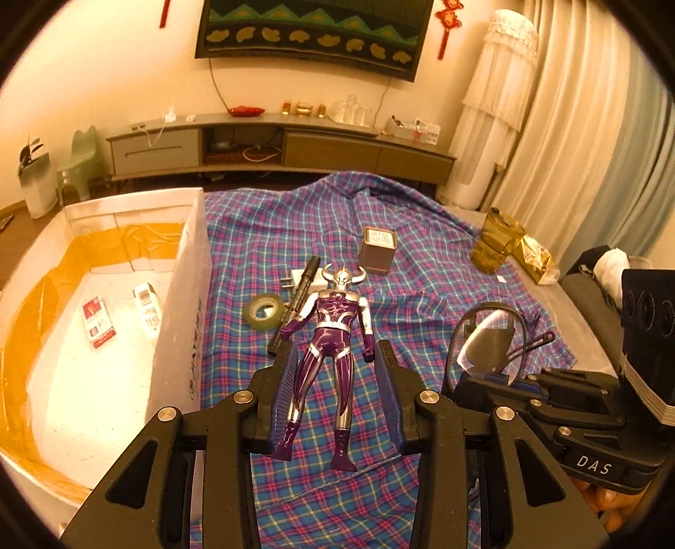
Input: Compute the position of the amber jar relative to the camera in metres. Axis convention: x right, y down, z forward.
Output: (0.301, -0.061, 0.423)
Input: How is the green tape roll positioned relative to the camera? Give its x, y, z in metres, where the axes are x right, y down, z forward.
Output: (-0.083, 0.038, 0.301)
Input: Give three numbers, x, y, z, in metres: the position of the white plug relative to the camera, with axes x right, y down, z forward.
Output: (-0.045, -0.001, 0.323)
